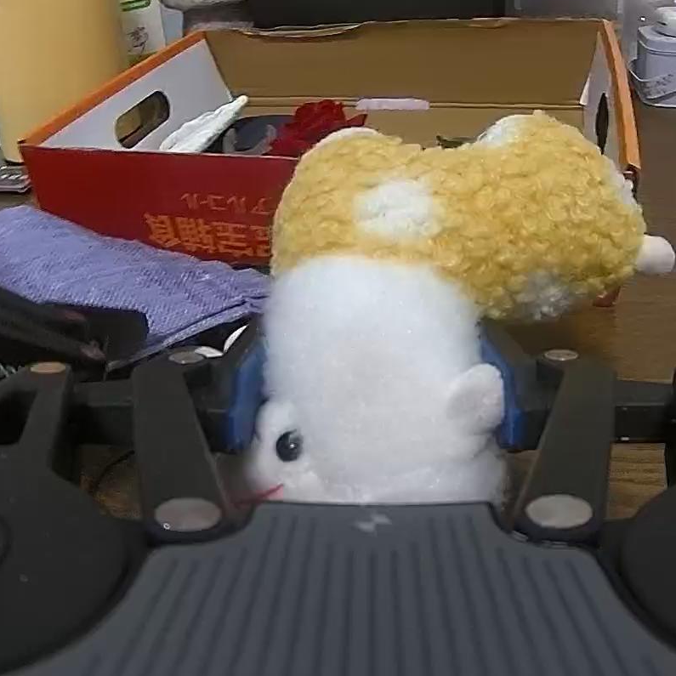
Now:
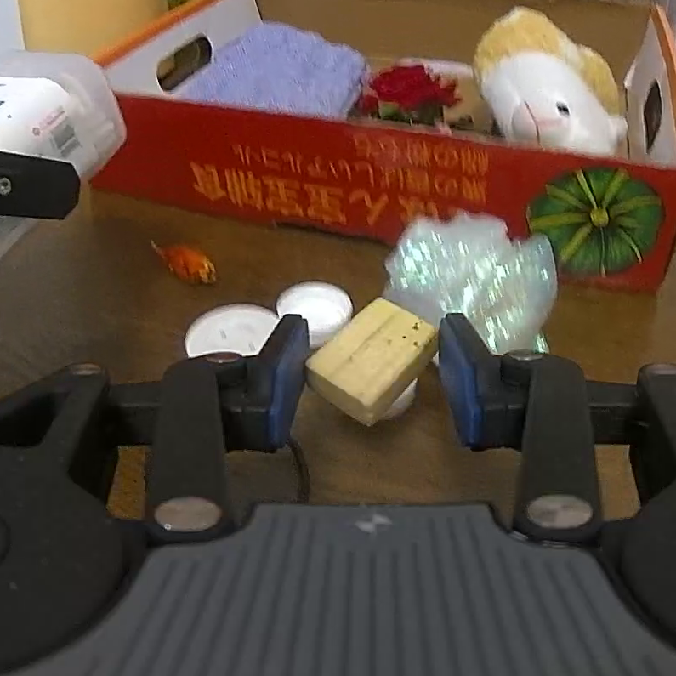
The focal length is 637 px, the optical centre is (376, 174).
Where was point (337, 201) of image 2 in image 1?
hidden
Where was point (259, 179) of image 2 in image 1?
[209, 224]
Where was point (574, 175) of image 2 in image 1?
moved
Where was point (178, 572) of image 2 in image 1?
on the gripper
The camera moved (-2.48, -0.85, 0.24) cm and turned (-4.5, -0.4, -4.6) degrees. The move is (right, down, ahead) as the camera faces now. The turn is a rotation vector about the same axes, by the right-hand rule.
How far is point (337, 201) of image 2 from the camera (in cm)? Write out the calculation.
Same point in image 1: hidden, so can't triangulate
Depth ~ 29.8 cm
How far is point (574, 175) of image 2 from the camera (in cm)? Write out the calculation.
Same point in image 1: it moved, so can't triangulate
Depth ~ 24.9 cm
